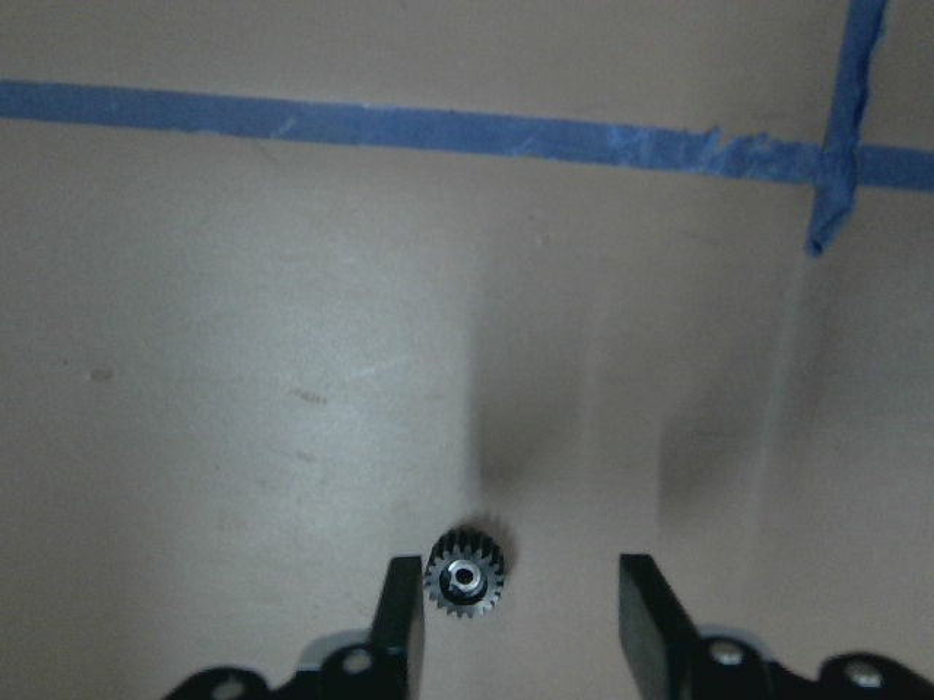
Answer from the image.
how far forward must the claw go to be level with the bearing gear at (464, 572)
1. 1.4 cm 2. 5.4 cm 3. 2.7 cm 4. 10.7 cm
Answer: 3
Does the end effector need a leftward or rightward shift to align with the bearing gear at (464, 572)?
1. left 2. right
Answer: 1
